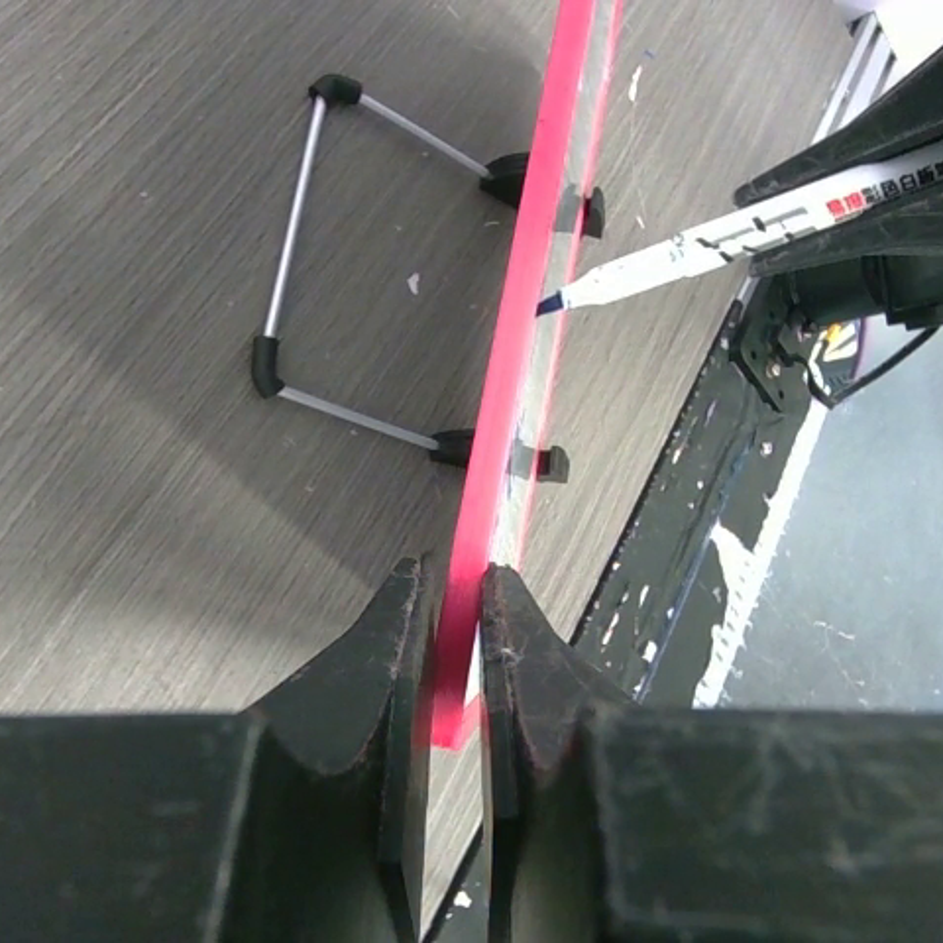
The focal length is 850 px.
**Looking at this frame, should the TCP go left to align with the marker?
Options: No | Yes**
No

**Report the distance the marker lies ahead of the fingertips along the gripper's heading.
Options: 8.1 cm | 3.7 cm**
8.1 cm

